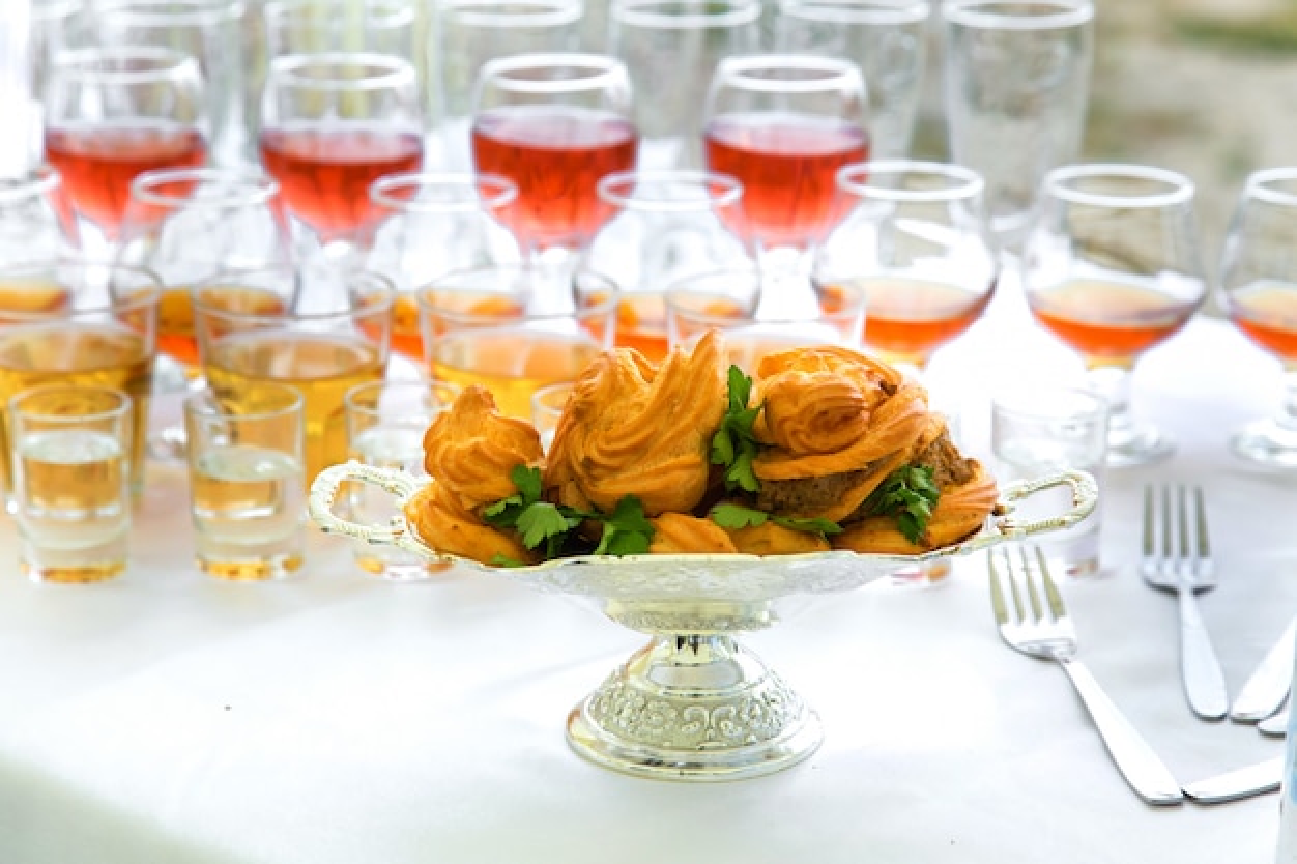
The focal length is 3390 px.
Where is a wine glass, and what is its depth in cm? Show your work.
Pixel: (1115, 278)
Edges: (1107, 164), (1128, 465)
Size in the image = sqrt((1128 - 1107)**2 + (465 - 164)**2) = 302 px
Physical size ~ 12.6 cm
Depth = focal length * physical size / size in the image = 3390 * 12.6 / 302 = 141.4 cm
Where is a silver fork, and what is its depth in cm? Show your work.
Pixel: (1059, 643)
Edges: (991, 550), (1167, 802)
Size in the image = sqrt((1167 - 991)**2 + (802 - 550)**2) = 307 px
Physical size ~ 11.0 cm
Depth = focal length * physical size / size in the image = 3390 * 11.0 / 307 = 121.5 cm
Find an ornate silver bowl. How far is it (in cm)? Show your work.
Pixel: (695, 630)
Edges: (315, 519), (1080, 519)
Size in the image = 1080 - 315 = 765 px
Physical size ~ 25.0 cm
Depth = focal length * physical size / size in the image = 3390 * 25.0 / 765 = 110.8 cm
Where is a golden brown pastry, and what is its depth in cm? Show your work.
Pixel: (641, 429)
Edges: (554, 500), (724, 359)
Size in the image = sqrt((724 - 554)**2 + (500 - 359)**2) = 221 px
Physical size ~ 7.0 cm
Depth = focal length * physical size / size in the image = 3390 * 7.0 / 221 = 107.4 cm
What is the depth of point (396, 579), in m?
1.27
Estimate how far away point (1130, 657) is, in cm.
119.4
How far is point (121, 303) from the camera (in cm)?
137.4
